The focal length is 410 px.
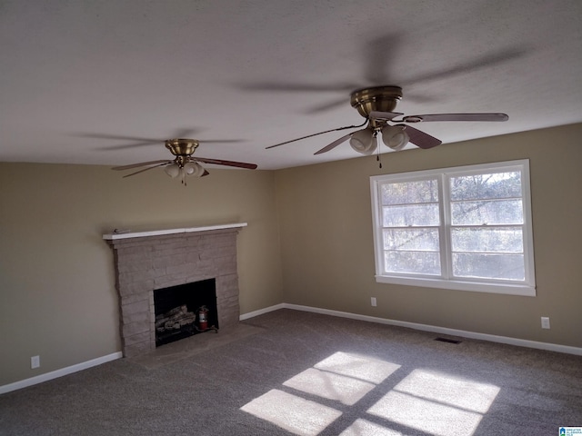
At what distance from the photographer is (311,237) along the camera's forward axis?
643 cm

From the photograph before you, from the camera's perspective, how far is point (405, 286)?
5.44 metres

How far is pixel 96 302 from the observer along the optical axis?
15.7ft

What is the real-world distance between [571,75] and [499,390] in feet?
8.46

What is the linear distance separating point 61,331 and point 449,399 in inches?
157

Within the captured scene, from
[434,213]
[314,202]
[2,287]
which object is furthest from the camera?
[314,202]

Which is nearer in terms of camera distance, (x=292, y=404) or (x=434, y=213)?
(x=292, y=404)

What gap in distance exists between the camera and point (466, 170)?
477cm

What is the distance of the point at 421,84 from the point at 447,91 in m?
0.29

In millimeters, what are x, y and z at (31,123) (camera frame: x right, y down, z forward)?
(-1674, -607, 2652)

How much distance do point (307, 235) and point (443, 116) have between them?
4356 millimetres

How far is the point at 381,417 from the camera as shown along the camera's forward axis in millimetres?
3195

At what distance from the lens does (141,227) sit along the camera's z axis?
5.22 metres

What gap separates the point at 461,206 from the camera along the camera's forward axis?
4.94 m

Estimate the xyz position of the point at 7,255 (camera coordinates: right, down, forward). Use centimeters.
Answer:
(-288, 38, 418)

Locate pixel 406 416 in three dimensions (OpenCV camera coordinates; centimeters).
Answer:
(90, 154, 319)

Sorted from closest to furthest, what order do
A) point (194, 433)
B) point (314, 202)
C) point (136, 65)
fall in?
point (136, 65) → point (194, 433) → point (314, 202)

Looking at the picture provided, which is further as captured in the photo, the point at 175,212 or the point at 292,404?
the point at 175,212

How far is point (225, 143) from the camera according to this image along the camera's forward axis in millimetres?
3824

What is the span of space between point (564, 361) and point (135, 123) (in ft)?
14.5

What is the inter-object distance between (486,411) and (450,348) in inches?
54.6

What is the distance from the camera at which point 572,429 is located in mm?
2879
